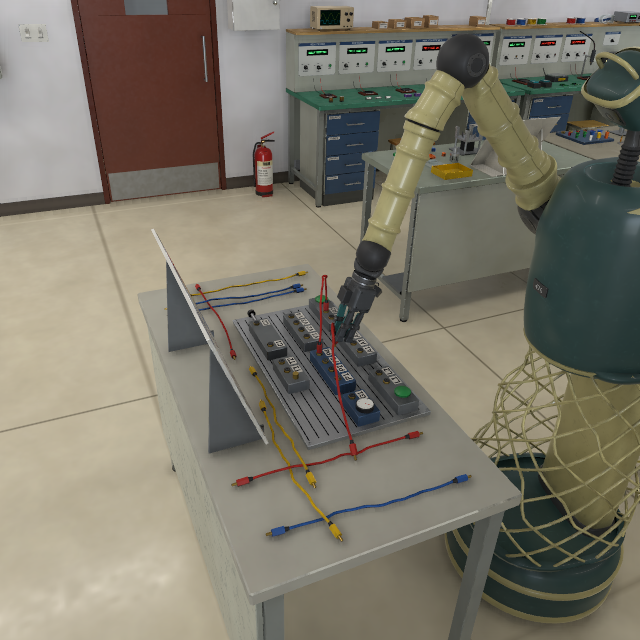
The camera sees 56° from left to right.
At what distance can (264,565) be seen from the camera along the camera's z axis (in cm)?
114.4

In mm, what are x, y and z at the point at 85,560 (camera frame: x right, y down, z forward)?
(-798, 819, 2060)

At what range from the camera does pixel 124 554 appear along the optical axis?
2084 millimetres

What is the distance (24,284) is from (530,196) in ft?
10.366

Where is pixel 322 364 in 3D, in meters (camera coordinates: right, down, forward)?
(0.007, 0.119, 1.623)

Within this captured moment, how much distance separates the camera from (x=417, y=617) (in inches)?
75.35

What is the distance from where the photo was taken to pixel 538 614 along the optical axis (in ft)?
6.156

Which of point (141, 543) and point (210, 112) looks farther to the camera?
point (210, 112)

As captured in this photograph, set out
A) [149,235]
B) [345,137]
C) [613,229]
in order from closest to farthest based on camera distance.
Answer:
[613,229] < [149,235] < [345,137]

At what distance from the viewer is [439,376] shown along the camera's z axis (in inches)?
117.99

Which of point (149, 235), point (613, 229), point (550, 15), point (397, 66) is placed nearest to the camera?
point (613, 229)

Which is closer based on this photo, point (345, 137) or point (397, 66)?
point (345, 137)

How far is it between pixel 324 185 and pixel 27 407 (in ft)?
9.499

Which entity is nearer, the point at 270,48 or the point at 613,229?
the point at 613,229

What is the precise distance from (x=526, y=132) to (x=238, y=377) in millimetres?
963

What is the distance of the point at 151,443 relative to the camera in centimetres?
254.8

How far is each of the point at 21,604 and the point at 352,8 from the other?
449.7cm

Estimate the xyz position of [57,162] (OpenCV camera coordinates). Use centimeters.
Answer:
(-197.6, -118.6, 455.7)

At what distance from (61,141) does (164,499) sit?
128.48 inches

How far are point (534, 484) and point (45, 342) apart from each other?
2467 millimetres

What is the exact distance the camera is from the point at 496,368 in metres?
3.066

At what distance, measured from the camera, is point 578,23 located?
18.530 ft

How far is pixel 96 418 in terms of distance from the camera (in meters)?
2.673
